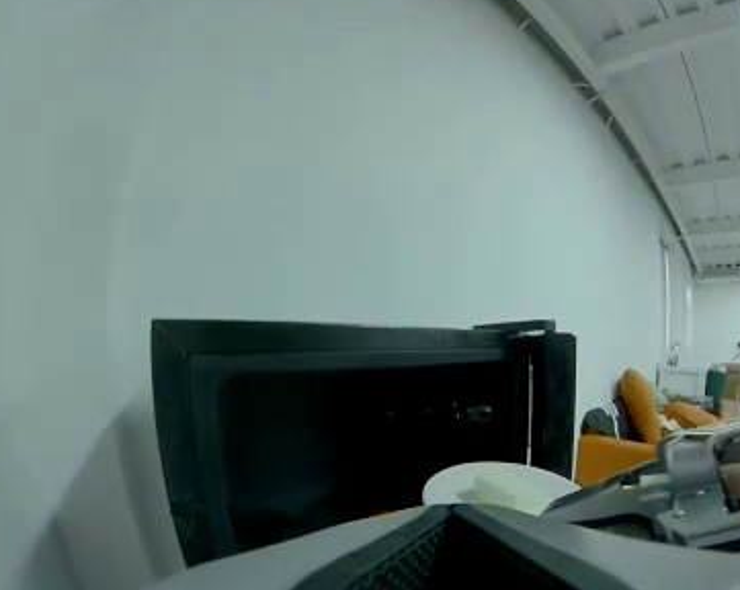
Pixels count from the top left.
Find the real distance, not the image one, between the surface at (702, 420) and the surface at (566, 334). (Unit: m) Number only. 2.079
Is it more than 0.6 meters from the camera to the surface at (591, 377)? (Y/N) Y
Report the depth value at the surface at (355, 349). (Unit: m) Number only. 0.233
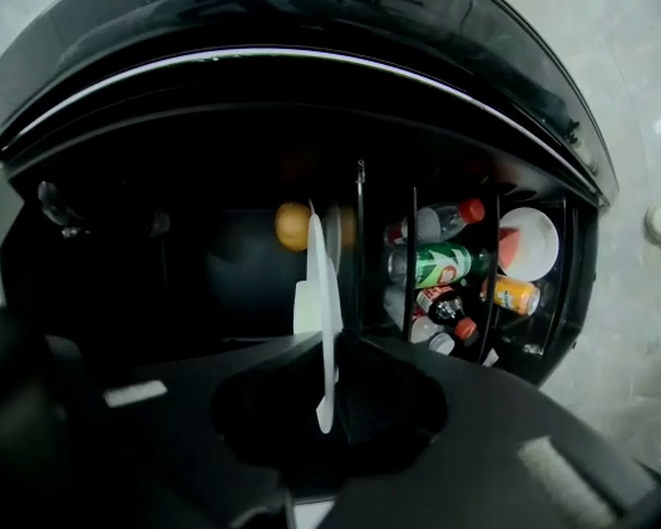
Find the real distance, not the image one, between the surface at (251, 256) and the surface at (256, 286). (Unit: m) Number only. 0.065
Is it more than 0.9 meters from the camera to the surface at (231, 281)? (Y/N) N
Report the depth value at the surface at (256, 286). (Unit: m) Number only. 0.388
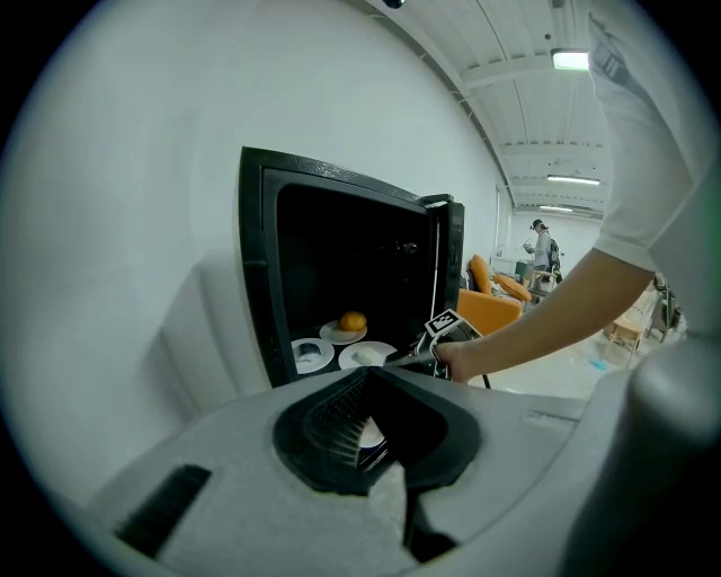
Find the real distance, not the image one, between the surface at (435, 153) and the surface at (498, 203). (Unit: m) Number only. 2.602
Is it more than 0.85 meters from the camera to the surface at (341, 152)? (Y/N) N
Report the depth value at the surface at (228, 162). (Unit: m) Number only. 0.354
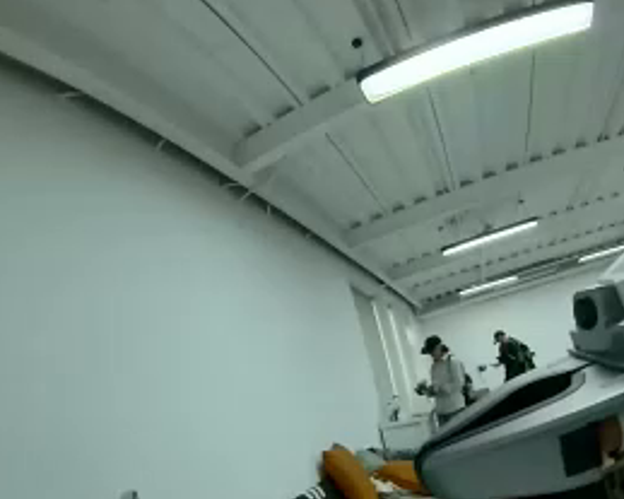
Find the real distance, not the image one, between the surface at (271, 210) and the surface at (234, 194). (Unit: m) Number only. 0.461
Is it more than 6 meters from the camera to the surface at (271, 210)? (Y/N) N
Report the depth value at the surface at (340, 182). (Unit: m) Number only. 3.191
